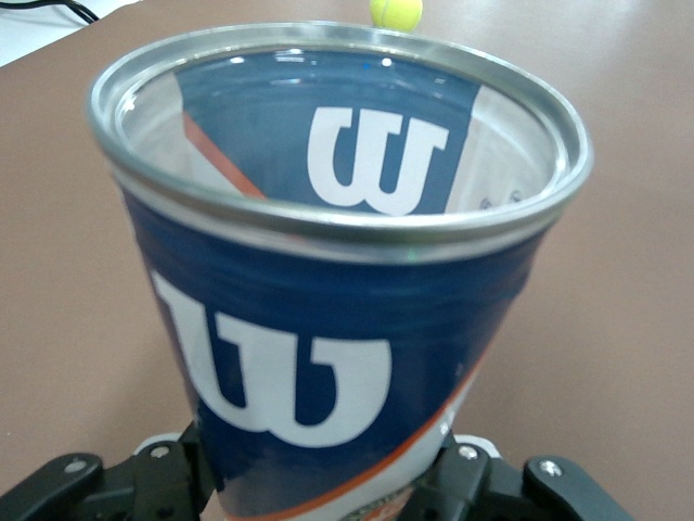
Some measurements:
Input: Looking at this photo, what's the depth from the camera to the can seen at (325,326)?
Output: 8.7 cm.
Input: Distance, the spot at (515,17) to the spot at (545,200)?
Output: 67.3 cm.
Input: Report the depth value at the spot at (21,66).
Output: 42.3 cm.
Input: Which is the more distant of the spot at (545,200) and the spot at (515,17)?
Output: The spot at (515,17).
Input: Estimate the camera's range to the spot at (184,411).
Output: 23.5 cm.
